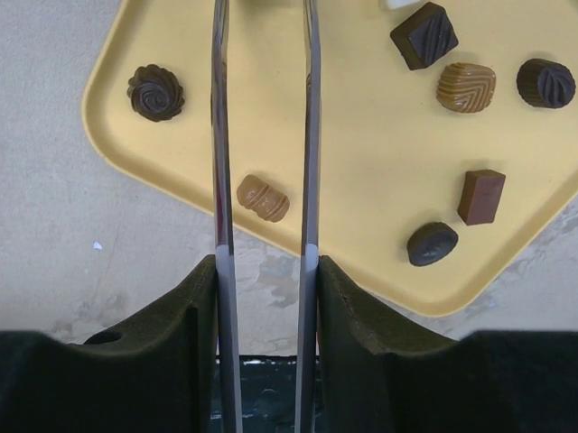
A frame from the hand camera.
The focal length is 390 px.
If you counted objects on each side of the photo's vertical midline, which side's count, right or left, would leave out the brown block seen at [480, 195]?
=> left
Placing cropped thumbnails of the dark swirled round seen at [155, 93] and the chocolate seen at [467, 87] side by side in their original left-to-right order, which would be at the right end, the chocolate seen at [467, 87] or the dark swirled round seen at [155, 93]?
=> the chocolate
Which way would you flick the brown block seen at [480, 195], right or left from the camera's view, to shrink its gap to the dark swirled round seen at [155, 93]?
=> left
